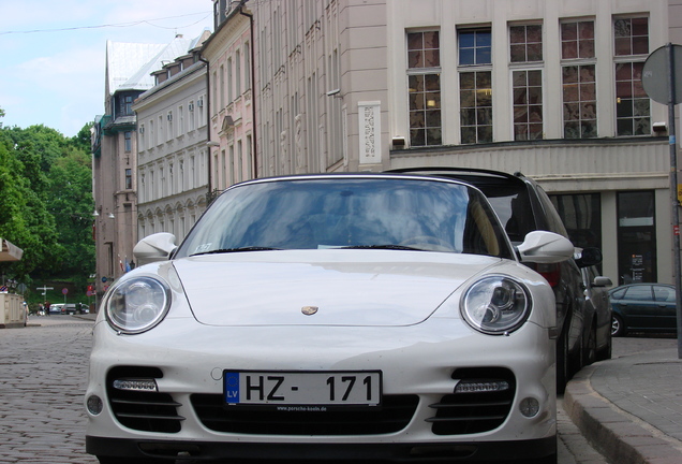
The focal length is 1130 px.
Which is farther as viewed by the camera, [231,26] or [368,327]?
[231,26]

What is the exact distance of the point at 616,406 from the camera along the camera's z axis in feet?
22.4

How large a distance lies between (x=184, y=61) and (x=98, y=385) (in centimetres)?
7224

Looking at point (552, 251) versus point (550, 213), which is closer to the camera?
point (552, 251)

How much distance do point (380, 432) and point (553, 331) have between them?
0.97 m

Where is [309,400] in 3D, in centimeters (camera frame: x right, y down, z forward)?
(-12, 62, 420)

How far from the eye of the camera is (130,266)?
260ft

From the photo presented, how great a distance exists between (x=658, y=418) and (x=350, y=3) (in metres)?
24.9

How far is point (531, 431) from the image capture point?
4332 mm

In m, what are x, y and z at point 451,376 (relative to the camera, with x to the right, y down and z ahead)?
(0.42, 0.54, 4.25)

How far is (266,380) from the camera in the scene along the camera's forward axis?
4.22 metres

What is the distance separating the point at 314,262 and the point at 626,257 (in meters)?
24.0

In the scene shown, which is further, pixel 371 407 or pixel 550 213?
pixel 550 213

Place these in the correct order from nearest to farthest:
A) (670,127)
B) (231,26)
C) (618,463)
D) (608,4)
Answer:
1. (618,463)
2. (670,127)
3. (608,4)
4. (231,26)

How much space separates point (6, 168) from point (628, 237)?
1609 inches

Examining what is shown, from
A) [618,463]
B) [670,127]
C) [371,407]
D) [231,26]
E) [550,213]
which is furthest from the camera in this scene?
[231,26]

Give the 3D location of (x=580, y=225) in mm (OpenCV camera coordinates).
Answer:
(6016, -175, 28469)

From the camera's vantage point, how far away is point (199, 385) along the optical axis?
14.0 ft

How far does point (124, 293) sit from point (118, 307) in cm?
7

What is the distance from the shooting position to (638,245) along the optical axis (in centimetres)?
2791

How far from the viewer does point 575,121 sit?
93.2ft

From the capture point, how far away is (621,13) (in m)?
28.0

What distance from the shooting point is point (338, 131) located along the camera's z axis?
33.7m
